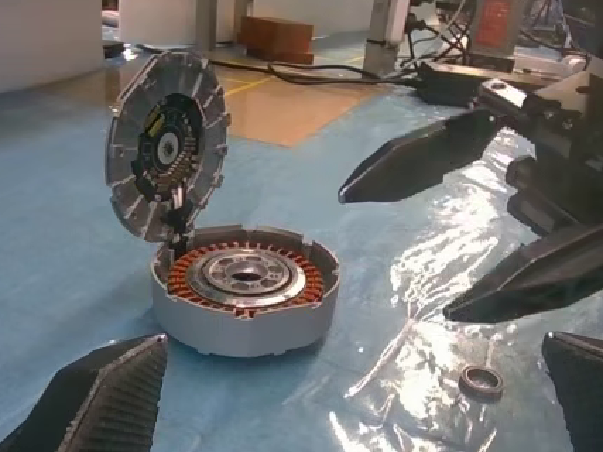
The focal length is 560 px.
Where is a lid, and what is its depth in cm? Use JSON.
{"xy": [171, 120], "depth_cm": 27.0}
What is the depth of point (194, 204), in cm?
30.2
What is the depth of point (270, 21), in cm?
95.7
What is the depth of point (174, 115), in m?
0.269
